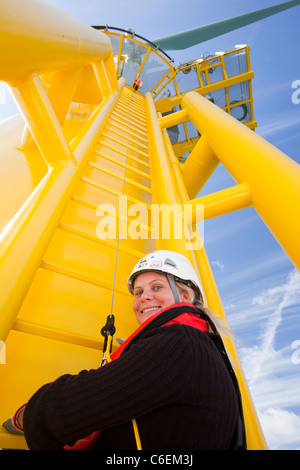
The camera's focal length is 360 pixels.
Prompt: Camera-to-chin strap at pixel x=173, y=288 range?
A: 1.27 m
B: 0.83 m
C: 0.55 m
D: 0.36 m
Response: A: 1.27 m

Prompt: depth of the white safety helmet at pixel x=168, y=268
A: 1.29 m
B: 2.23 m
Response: A: 1.29 m

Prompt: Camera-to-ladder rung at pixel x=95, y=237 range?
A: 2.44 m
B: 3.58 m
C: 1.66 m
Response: C: 1.66 m

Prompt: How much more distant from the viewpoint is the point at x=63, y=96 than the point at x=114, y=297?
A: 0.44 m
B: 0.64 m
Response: A: 0.44 m

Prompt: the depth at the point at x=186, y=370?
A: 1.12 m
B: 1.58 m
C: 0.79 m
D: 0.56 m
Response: C: 0.79 m

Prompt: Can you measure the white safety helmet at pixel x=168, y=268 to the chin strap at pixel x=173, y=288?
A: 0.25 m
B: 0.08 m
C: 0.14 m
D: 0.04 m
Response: B: 0.08 m

